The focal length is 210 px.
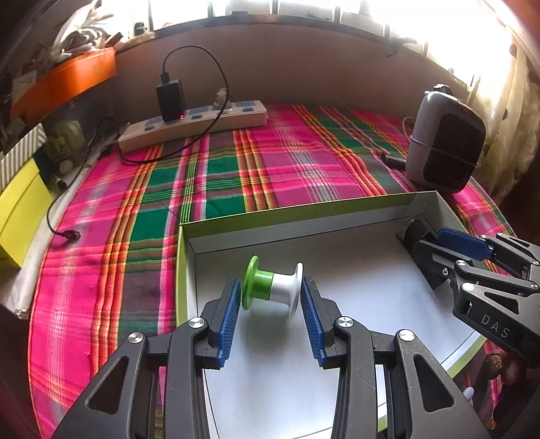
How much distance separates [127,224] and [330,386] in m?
0.220

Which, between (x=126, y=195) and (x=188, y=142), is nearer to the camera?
(x=126, y=195)

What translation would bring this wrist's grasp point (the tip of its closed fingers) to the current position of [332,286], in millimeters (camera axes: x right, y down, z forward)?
(45, 6, 10)

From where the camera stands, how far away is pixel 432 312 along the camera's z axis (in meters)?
0.121

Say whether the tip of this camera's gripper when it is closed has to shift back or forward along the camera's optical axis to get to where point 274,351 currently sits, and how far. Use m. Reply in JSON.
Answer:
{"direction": "back", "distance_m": 0.019}

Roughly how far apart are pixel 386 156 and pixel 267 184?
18.7 cm

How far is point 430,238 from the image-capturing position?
14.1 cm

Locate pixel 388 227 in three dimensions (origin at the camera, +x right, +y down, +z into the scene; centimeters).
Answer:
(11.2, -0.2, 17.4)

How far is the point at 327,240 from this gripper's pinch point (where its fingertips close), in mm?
63

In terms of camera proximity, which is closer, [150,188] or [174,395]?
[174,395]

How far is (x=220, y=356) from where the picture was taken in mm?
64

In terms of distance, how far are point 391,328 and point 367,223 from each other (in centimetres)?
9.4

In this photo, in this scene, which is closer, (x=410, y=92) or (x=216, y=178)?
(x=216, y=178)

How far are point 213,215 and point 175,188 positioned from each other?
6.7 cm

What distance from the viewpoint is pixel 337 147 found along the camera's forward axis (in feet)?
0.903

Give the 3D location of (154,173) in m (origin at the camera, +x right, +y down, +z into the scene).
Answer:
(-0.145, -0.071, 0.228)

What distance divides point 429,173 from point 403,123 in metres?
0.289

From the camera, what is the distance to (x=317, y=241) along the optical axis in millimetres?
164

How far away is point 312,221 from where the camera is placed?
0.509 feet

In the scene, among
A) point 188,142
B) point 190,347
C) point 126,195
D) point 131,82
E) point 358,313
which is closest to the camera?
point 190,347

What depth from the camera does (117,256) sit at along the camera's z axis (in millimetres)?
150

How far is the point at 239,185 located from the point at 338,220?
0.104 metres

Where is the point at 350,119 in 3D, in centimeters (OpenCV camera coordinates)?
(16.7, -23.0, 36.6)

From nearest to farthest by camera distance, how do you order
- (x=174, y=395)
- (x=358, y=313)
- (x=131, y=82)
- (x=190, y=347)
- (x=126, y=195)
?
(x=174, y=395), (x=190, y=347), (x=358, y=313), (x=126, y=195), (x=131, y=82)

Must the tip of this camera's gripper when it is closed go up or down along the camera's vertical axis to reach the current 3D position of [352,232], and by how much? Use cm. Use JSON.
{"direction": "up", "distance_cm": 3.3}

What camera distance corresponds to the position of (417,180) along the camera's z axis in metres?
0.215

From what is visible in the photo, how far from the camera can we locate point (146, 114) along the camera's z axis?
37.1 centimetres
